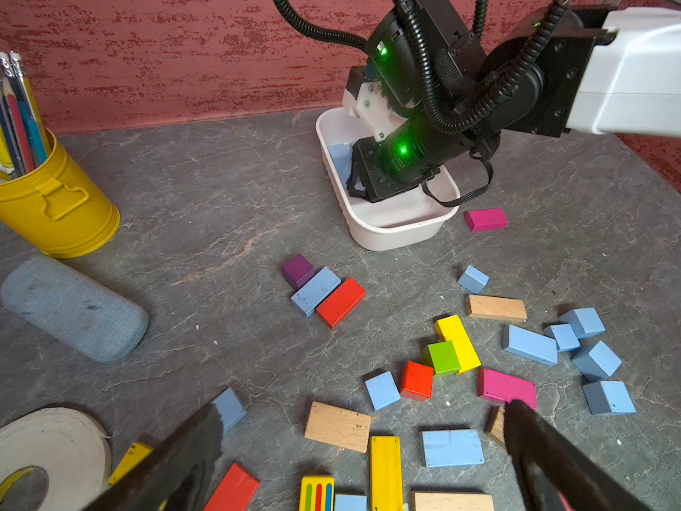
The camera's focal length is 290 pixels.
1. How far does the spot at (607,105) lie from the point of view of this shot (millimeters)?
About 166 mm.
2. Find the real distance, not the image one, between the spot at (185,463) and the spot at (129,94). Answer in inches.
About 23.4 in.
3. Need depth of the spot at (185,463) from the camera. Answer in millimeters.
About 81 mm.
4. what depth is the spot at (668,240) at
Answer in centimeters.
About 44.8 cm.
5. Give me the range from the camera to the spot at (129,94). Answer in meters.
About 0.497 m.
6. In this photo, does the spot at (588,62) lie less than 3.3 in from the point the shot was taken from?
No.
